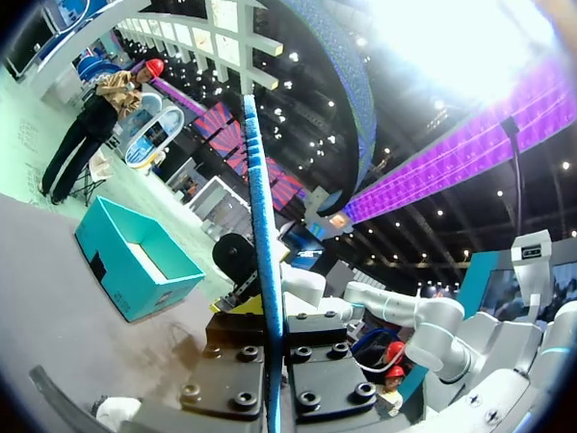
* **the surface at column 196, row 309 range from camera:** 2.2 feet.
* **the surface at column 153, row 321 range from camera:** 1.3 feet.
* **the surface at column 454, row 249 range from camera:** 15.4 feet.
* **the surface at column 277, row 71 range from camera:** 14.8 feet.
* **the surface at column 188, row 183 range from camera:** 20.6 feet.
